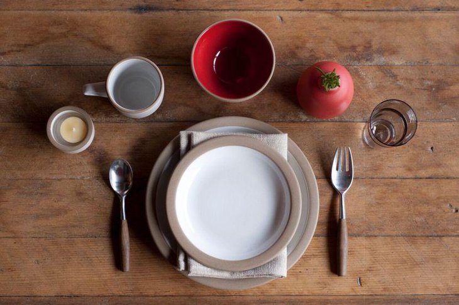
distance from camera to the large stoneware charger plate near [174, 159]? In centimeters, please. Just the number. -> 96.9
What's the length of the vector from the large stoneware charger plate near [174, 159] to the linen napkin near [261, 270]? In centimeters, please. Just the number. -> 21.8
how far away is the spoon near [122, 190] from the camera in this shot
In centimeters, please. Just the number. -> 98.9
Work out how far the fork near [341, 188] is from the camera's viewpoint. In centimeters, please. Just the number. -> 99.7
